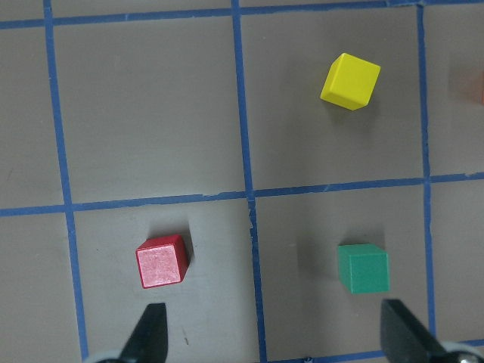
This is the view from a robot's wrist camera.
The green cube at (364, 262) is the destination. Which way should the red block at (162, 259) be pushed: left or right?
right

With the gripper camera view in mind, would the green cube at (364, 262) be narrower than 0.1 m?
yes

